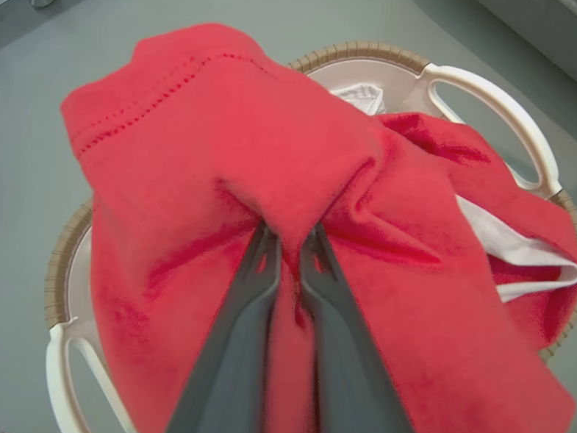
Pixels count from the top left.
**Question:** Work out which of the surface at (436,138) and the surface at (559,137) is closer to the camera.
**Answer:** The surface at (436,138) sits closer.

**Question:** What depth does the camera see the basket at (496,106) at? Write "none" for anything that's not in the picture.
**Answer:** The depth is 21.5 centimeters.

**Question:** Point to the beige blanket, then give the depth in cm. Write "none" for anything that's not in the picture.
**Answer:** none

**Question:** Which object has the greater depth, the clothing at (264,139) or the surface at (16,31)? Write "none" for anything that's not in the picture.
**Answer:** It's the surface at (16,31).

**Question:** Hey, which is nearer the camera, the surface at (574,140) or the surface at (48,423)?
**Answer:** That would be the surface at (48,423).

